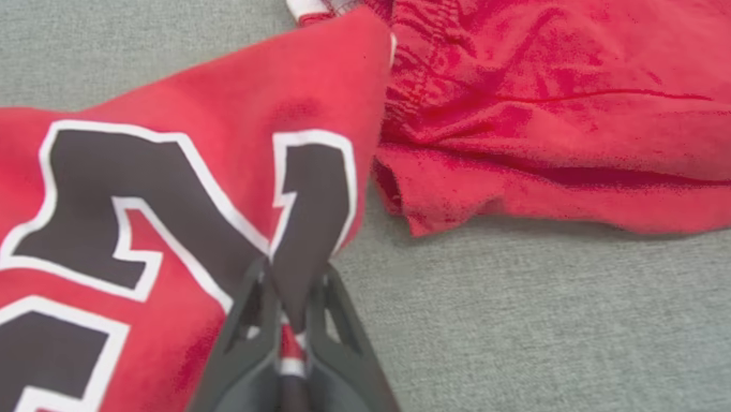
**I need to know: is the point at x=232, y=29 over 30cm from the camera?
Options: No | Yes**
No

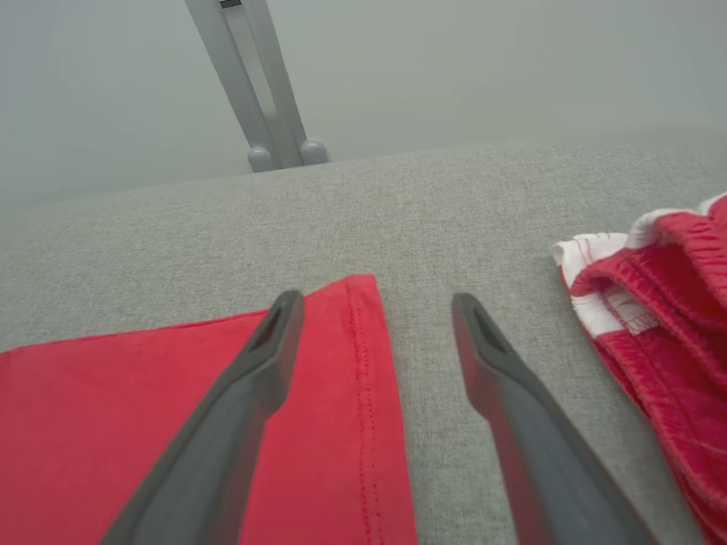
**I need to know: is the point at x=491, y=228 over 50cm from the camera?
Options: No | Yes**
No

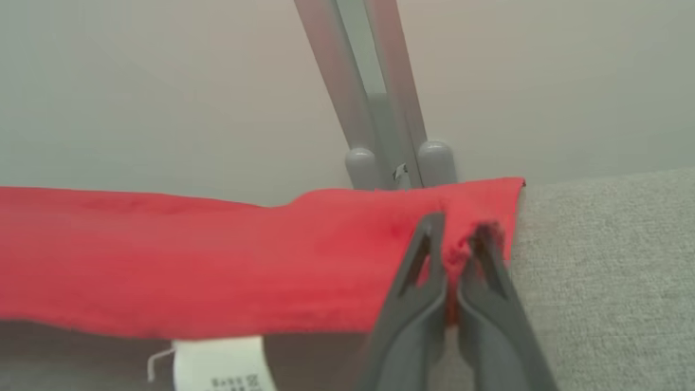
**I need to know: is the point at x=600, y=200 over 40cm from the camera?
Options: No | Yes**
No

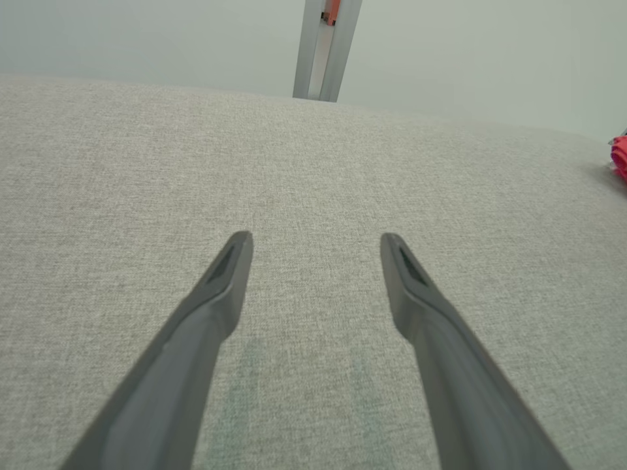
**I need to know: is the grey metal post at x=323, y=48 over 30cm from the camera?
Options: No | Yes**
Yes

